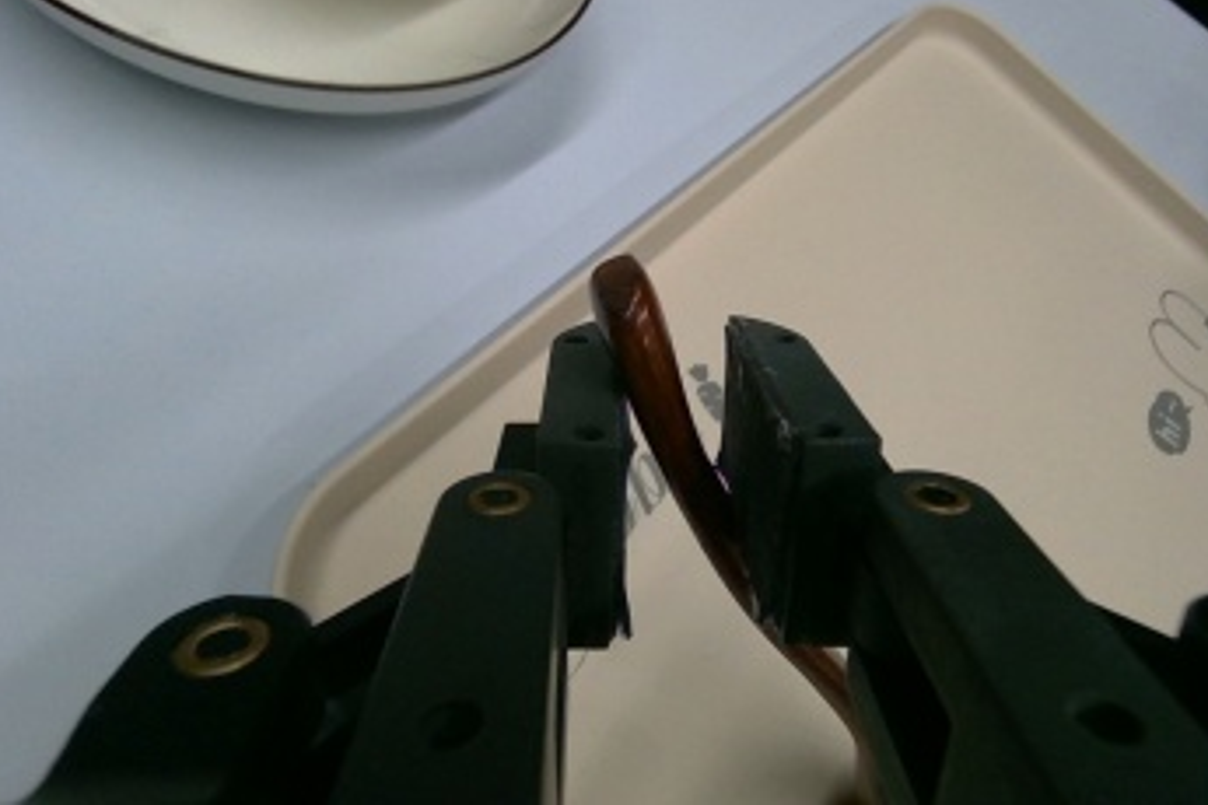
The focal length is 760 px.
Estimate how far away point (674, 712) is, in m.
0.18
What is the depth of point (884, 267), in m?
0.27
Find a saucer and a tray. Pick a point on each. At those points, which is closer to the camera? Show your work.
Saucer: at (264, 36), depth ≈ 20.9 cm
Tray: at (1073, 355), depth ≈ 28.2 cm
Compare the depths: 20.9 < 28.2
Answer: saucer
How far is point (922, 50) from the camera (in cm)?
33.4
